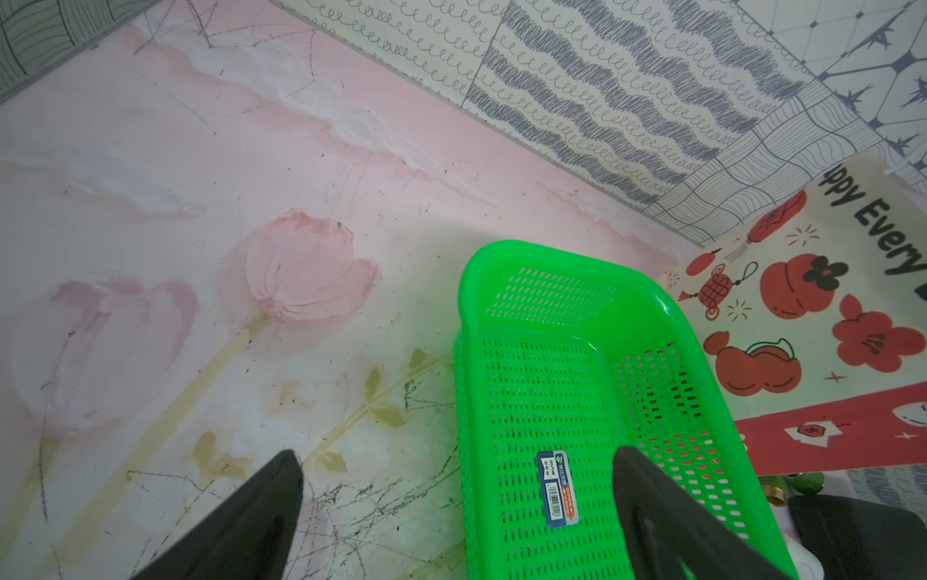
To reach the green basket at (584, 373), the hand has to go right.
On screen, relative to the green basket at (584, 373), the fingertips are lower.
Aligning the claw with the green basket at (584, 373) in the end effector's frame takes 14.4cm to the right and 16.5cm down.
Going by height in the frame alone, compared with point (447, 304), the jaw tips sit lower.
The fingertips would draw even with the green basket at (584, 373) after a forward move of 22.4cm.
